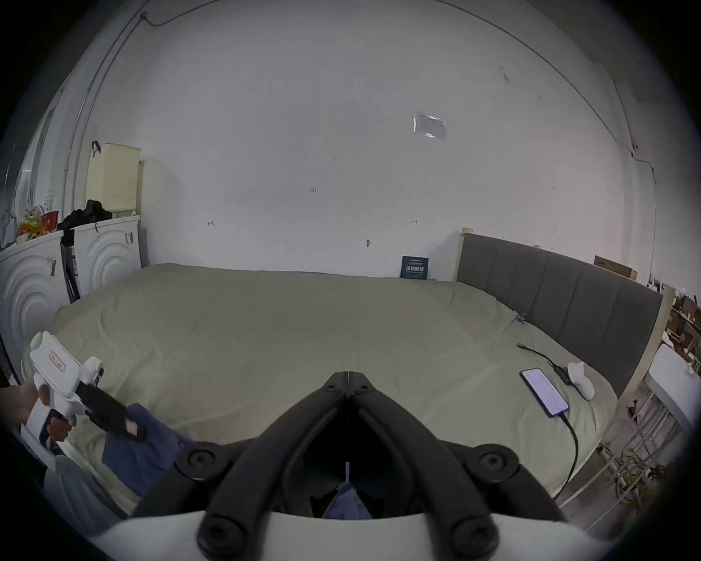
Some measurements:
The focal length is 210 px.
range offset the spot at pixel (373, 194) behind the spot at pixel (250, 298) (inches) = 16.2
distance camera to the spot at pixel (299, 452) (inches) = 1.9
distance between the spot at pixel (463, 391) and the spot at pixel (299, 452) (inches) = 17.6
farther one between the spot at pixel (324, 250) and the spot at pixel (305, 341) = spot at pixel (324, 250)
est. distance the spot at pixel (373, 194) to the spot at pixel (305, 341) (inches) = 36.7
